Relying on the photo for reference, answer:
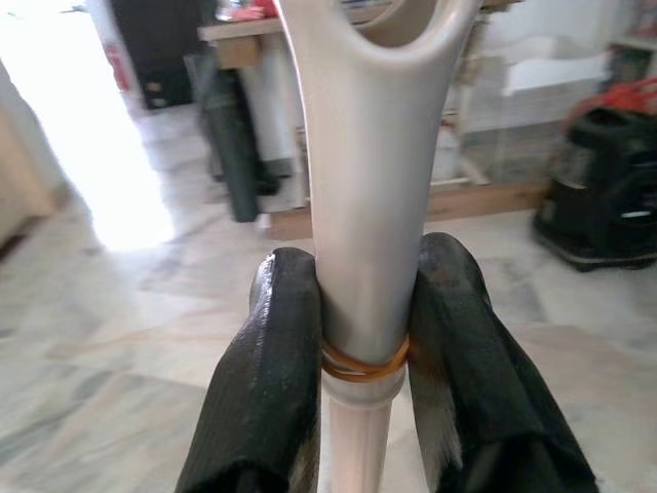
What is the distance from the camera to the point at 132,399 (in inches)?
39.95

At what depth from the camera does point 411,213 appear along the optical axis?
71mm

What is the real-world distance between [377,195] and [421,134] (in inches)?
0.45

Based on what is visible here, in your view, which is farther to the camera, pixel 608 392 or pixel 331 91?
pixel 608 392

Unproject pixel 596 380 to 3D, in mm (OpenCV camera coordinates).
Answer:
(585, 300, 927)

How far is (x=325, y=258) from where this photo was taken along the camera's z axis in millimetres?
78

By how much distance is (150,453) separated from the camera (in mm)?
900

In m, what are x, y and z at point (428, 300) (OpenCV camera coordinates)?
(0.018, 0.010, 0.079)

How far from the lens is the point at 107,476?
2.865 feet

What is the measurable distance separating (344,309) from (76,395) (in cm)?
121.2

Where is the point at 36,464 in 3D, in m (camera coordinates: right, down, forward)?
(-0.644, 0.477, 0.911)

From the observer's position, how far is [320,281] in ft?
0.275

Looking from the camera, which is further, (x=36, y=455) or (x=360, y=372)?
(x=36, y=455)

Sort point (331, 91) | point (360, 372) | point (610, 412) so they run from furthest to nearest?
point (610, 412)
point (360, 372)
point (331, 91)

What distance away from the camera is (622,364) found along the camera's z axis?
0.949 meters

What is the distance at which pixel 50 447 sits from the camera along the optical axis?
940 mm

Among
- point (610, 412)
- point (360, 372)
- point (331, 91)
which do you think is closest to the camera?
point (331, 91)

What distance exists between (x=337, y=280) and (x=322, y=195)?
0.058 feet

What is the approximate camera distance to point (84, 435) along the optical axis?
95.0cm

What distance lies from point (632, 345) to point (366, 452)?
1.113m

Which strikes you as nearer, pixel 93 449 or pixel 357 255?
pixel 357 255

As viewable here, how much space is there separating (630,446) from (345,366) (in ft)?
3.362
